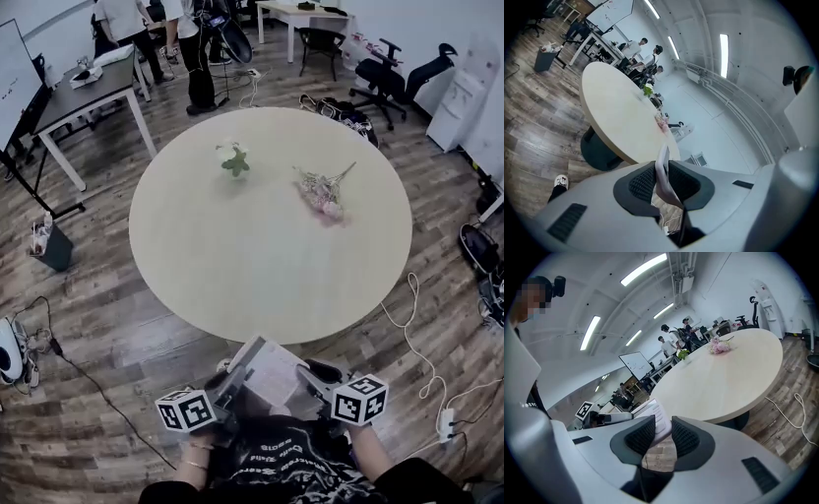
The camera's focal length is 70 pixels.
If you measured straight from point (614, 166) to point (625, 113) with a ruler, what would you get? No need to be exact.
Straight line: 83cm.
If you measured straight from point (675, 125) to point (636, 159) with a ruler, what would you get? No need to be exact.
Straight line: 262cm.
If you measured straight from point (701, 94) to point (605, 101) with a ruler, what would you get? No need to be exact.
Straight line: 397cm.
Which is the closer of the two, point (680, 134) or point (701, 94)?
Going with point (680, 134).
